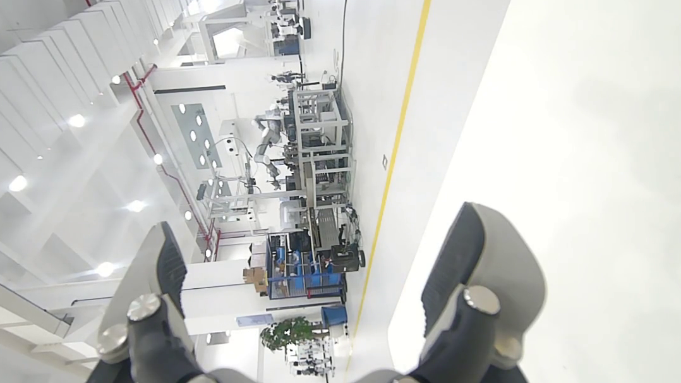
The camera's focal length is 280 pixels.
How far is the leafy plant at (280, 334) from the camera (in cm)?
602.8
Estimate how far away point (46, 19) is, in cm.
354.0
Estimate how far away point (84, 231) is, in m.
4.495
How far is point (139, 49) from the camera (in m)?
4.203
